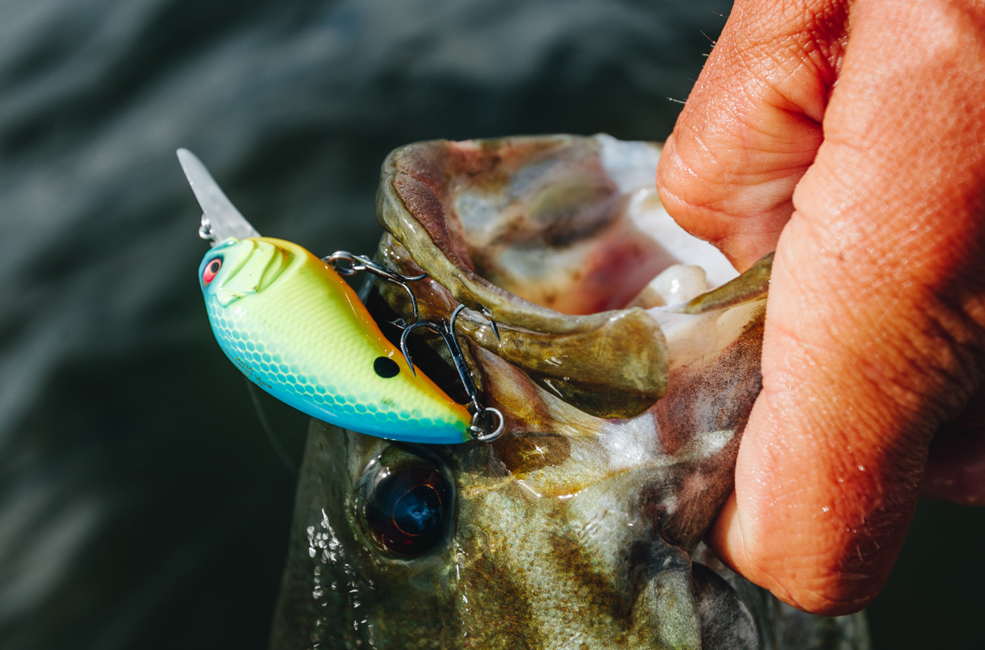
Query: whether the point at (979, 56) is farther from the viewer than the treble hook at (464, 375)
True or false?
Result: False.
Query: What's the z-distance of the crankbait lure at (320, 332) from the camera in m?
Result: 0.163 m.
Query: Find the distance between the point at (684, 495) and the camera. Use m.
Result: 0.166 m.
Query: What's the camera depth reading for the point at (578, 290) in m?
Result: 0.211 m.
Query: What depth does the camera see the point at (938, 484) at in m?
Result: 0.213 m.
